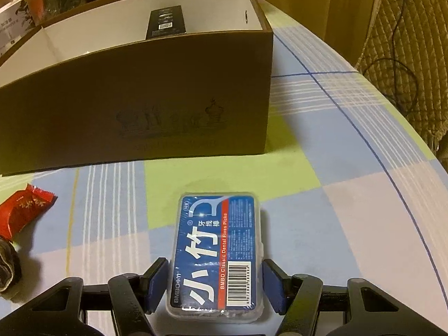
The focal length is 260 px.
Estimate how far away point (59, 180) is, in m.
0.237
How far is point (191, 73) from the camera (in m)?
0.157
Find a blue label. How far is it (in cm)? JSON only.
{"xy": [214, 263], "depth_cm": 12.9}
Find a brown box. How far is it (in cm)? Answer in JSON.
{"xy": [82, 92], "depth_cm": 16.4}
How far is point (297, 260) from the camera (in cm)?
17.4
